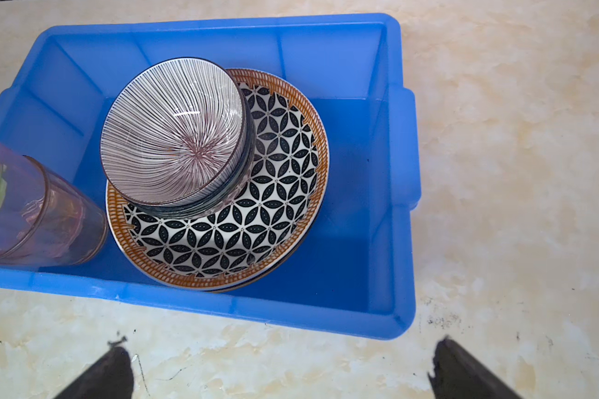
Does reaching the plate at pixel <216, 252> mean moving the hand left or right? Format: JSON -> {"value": "left"}
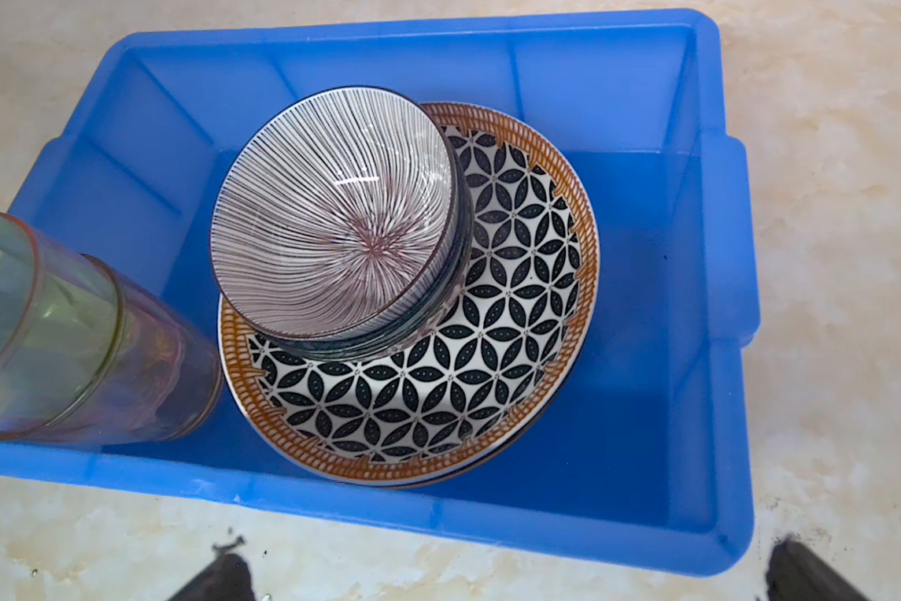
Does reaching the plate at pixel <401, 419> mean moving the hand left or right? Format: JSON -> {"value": "left"}
